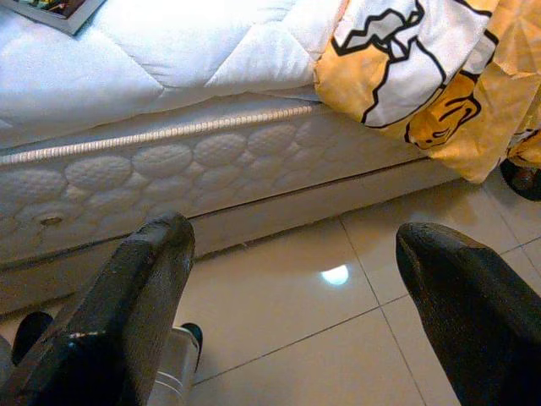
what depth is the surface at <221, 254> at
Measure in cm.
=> 83.0 cm
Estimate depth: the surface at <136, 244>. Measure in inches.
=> 2.9 in
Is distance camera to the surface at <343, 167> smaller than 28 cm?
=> no
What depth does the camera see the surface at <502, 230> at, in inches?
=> 40.0 in
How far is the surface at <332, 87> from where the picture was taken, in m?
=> 0.392 m
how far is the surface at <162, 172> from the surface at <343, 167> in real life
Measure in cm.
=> 32.8 cm
